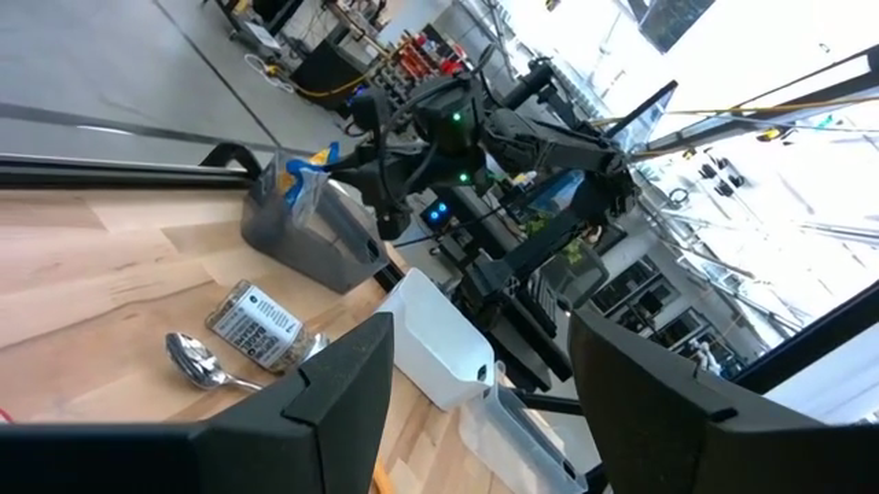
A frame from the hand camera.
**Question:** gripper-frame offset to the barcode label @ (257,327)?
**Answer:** left 185 mm, down 154 mm, forward 269 mm

